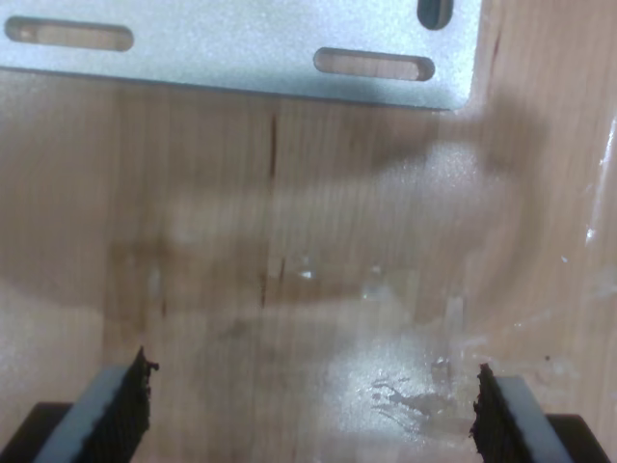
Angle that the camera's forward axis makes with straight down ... 10°
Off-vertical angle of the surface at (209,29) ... 87°
